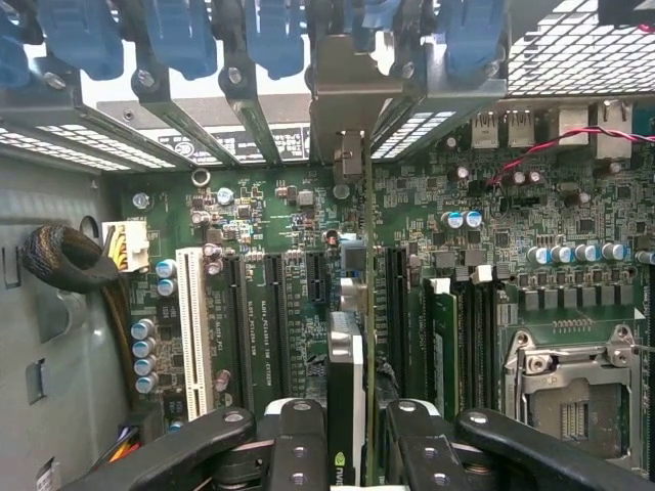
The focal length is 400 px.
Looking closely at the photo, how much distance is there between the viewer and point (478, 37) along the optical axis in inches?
3.32

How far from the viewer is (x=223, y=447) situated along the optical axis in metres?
0.087

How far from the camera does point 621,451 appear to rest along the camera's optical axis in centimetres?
21.9

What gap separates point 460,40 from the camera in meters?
0.085

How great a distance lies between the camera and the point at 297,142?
20.4 cm

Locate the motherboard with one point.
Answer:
(276, 225)

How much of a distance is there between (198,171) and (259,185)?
31 mm

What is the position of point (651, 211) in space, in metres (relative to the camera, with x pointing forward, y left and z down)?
(0.214, -0.174, -0.021)

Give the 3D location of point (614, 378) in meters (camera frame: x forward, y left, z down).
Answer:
(0.213, -0.154, 0.069)

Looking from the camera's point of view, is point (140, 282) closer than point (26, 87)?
No

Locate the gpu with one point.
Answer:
[347,388]

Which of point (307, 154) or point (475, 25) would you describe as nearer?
point (475, 25)

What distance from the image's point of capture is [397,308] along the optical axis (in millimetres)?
205

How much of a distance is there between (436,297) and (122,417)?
0.552ft

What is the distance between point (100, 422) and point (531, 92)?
0.785 ft

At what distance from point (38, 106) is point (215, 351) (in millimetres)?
142

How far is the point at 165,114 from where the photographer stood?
104 millimetres

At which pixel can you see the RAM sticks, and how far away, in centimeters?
[442,348], 19.4 centimeters

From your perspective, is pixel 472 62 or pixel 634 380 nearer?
pixel 472 62

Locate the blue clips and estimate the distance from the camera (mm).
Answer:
(276,37), 83 mm

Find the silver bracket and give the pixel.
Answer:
(340, 98)

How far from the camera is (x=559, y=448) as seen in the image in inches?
3.32
